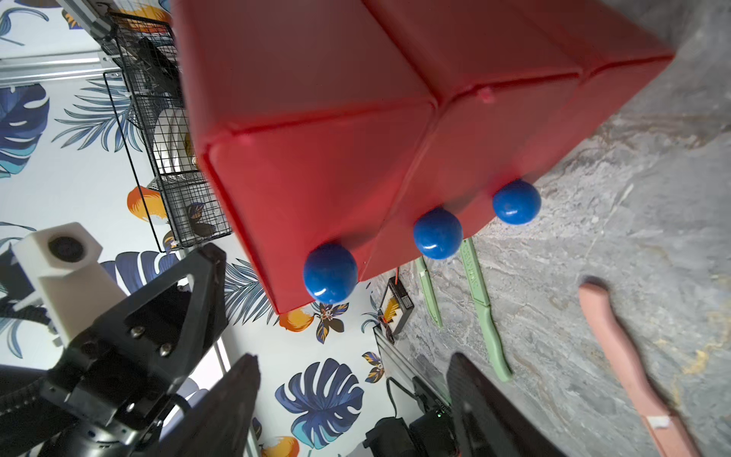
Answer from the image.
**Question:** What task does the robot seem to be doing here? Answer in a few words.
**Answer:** Opening or closing a drawer

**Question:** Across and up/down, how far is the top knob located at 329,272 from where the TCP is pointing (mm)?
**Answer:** 14 mm left, 8 mm up

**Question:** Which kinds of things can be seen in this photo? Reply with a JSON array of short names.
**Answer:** ["red drawers", "blue knobs", "green-handled utensils", "pink handle", "black wire basket", "robot arm", "gripper fingers", "leaf-patterned surface", "grey marbled surface"]

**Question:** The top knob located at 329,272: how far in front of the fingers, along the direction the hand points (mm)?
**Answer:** around 45 mm

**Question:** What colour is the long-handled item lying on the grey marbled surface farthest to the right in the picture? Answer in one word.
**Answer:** Pink

